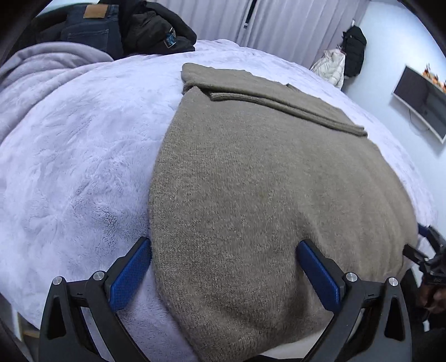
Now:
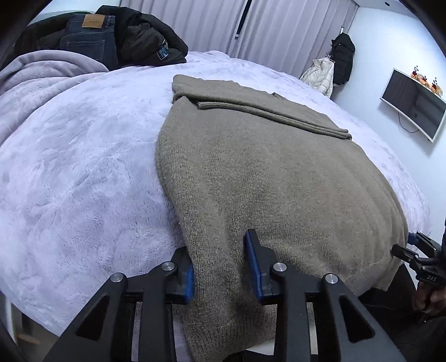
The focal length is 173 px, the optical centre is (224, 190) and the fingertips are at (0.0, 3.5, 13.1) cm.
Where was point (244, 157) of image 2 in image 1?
[265, 157]
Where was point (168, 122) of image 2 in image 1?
[178, 116]
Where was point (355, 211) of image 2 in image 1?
[375, 219]
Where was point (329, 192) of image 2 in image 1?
[352, 200]
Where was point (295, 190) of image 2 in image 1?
[320, 199]
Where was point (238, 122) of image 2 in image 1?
[256, 117]
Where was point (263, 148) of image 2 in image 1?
[284, 149]
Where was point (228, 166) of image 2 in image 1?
[248, 168]
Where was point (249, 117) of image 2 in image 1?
[266, 111]
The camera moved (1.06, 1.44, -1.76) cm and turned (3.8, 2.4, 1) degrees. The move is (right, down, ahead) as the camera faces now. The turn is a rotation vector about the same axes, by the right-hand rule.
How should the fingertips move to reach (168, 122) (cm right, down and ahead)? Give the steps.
In image 1: (178, 116)
Lens distortion: small
Corrected for the turn = (178, 116) rotated by (-3.8, -2.4, -1) degrees = (170, 129)
Shift in y = 129 - 122 = 7 px, too small to triangulate
Estimated depth ≈ 16.6 cm
Right of the camera ≈ -5.9 cm
Down from the camera ≈ -7.2 cm
From the fingertips = (right, down, depth) - fingertips = (-5.9, -7.2, 16.6) - (0.0, 3.5, 13.1) = (-5.9, -10.7, 3.5) cm
Would closing now pinch that exact spot? no
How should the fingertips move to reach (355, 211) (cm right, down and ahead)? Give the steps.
In image 1: (375, 219)
Lens distortion: too large to triangulate
Estimated depth ≈ 14.8 cm
Right of the camera ≈ 14.3 cm
Down from the camera ≈ 2.3 cm
From the fingertips = (right, down, depth) - fingertips = (14.3, 2.3, 14.8) - (0.0, 3.5, 13.1) = (14.3, -1.2, 1.7) cm
Would closing now pinch that exact spot? no
